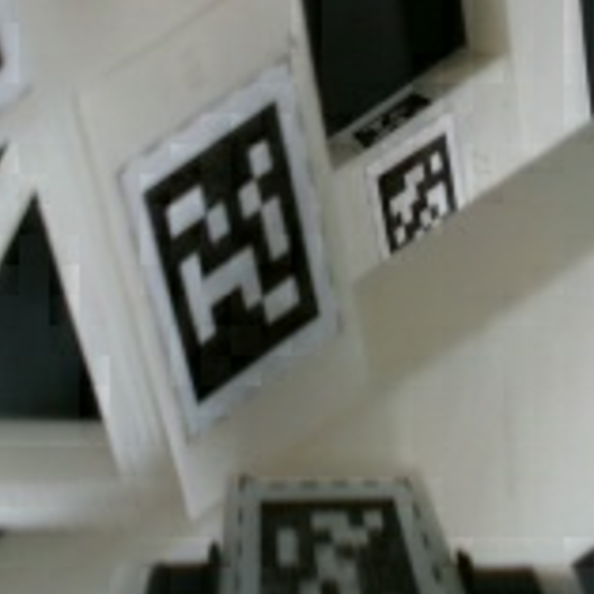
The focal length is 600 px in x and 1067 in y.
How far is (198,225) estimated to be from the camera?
86mm

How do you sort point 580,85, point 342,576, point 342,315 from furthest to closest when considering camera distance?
point 580,85 → point 342,315 → point 342,576

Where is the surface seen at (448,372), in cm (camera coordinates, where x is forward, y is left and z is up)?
(9.5, -2.4, -0.7)

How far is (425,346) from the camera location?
0.10 meters

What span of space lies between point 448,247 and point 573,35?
74 millimetres

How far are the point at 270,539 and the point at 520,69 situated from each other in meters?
0.12

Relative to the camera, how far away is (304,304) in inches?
3.59

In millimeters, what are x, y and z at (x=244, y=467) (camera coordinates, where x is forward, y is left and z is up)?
(94, 8, -15)

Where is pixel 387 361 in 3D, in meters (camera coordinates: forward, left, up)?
(0.099, -0.015, -0.006)

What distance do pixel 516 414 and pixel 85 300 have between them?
70 millimetres

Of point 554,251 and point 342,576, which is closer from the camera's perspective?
point 342,576

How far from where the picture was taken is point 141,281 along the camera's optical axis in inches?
3.39

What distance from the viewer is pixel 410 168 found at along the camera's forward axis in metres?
0.16

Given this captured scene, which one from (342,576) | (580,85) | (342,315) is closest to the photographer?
(342,576)

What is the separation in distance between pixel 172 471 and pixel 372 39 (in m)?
0.11

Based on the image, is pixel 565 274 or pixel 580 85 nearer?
pixel 565 274

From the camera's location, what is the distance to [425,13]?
0.18m

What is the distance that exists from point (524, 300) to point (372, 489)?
0.03 metres

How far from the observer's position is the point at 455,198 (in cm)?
16.8

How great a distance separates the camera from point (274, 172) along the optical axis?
0.09 meters

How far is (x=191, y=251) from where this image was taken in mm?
87

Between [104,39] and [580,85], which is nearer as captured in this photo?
[104,39]
